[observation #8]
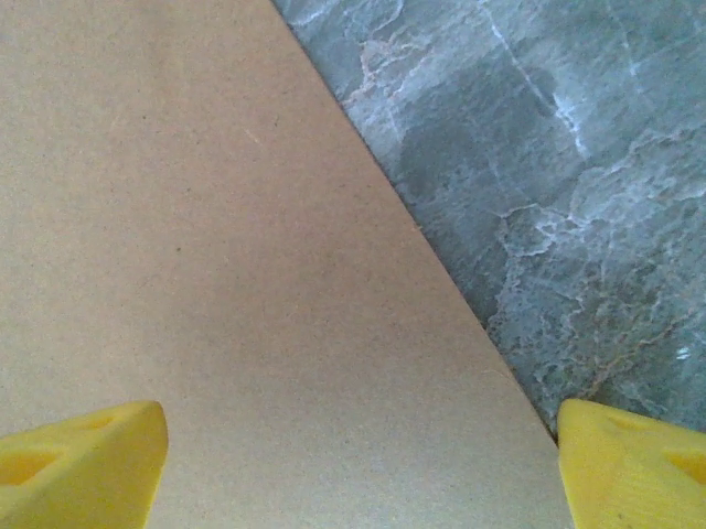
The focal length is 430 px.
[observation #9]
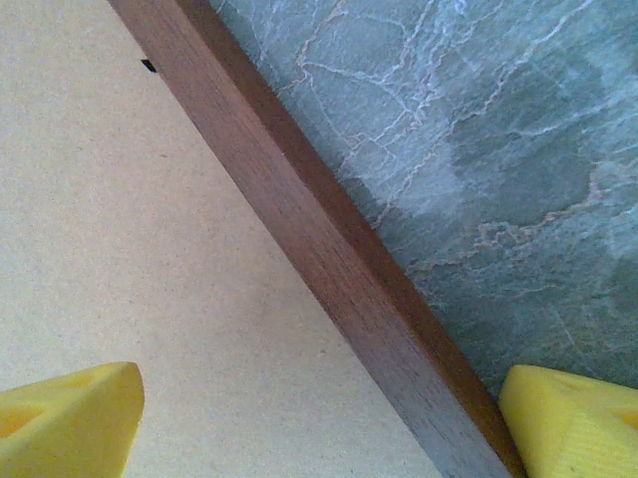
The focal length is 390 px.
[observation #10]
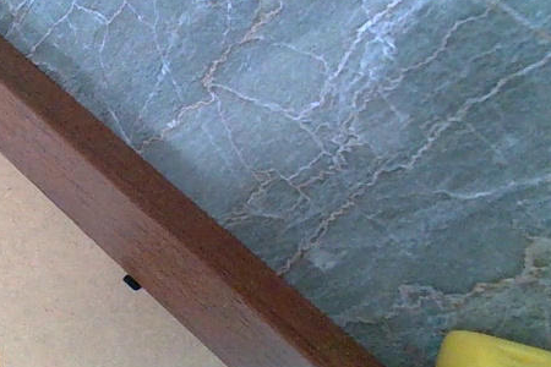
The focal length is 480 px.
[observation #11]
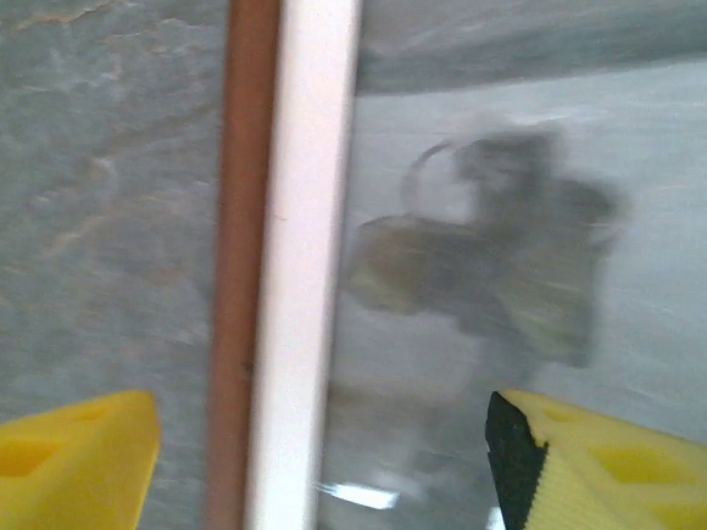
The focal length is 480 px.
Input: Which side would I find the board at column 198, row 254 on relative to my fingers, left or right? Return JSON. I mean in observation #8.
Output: {"result": "left"}
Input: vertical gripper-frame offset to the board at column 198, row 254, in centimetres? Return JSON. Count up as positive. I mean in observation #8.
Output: {"up_cm": 3}
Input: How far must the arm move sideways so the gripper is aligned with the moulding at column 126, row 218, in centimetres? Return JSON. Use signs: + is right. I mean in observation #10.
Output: {"right_cm": -2}
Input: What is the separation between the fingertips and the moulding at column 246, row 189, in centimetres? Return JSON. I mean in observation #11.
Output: {"result_cm": 10}
